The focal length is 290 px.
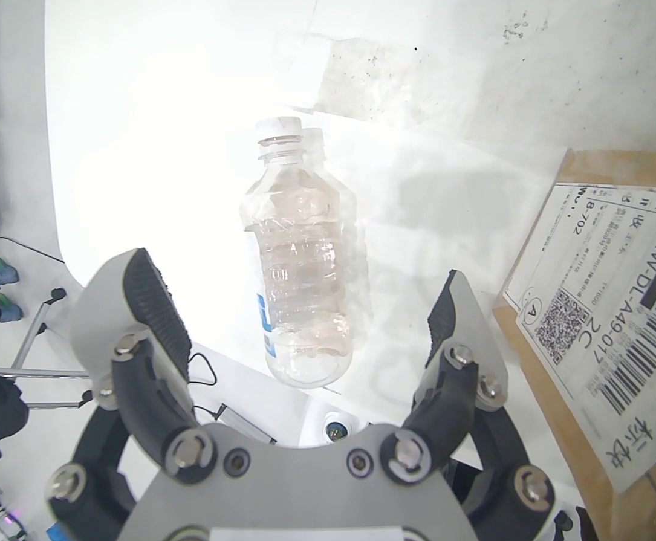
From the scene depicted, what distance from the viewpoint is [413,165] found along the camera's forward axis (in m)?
0.195

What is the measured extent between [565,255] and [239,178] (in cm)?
21.7

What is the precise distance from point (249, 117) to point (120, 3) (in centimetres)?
15.5

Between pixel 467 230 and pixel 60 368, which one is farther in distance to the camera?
pixel 60 368

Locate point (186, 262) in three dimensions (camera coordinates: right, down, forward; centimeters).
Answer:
(-14.0, -0.8, 27.5)

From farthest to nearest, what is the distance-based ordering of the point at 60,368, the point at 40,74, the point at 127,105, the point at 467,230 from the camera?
the point at 60,368 > the point at 40,74 > the point at 127,105 > the point at 467,230

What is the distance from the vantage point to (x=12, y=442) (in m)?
2.007

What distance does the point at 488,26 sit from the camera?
15.7 centimetres

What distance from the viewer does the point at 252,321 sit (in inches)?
11.01

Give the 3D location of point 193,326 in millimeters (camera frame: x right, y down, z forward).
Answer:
(-145, 61, 303)

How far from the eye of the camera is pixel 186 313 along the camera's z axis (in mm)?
300

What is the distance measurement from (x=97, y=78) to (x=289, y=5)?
0.194 metres

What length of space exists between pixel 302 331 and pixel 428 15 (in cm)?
20.7

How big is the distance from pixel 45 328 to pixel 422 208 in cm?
209.9

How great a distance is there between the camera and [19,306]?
4.781 feet

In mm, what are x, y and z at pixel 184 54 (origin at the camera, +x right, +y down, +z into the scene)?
(-111, -170, 204)

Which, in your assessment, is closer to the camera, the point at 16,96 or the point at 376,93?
the point at 376,93

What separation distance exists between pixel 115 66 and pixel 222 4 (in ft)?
0.385

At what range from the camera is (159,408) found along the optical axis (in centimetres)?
6.7

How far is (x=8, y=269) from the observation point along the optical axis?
4.361 ft

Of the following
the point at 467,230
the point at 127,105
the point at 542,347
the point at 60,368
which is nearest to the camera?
the point at 542,347

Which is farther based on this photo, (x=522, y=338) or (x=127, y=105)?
(x=127, y=105)

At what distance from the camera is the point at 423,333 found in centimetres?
23.8
